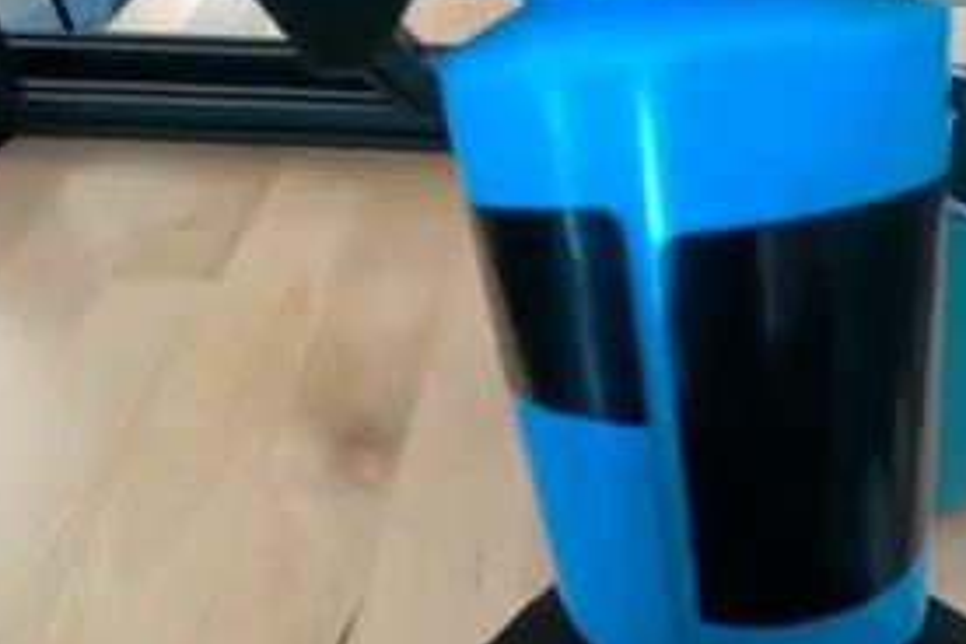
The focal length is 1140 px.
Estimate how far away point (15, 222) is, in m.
0.495
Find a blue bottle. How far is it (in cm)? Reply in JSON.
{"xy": [694, 106], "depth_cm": 6.5}
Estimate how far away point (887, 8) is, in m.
0.067
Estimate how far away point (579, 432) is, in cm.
7.6
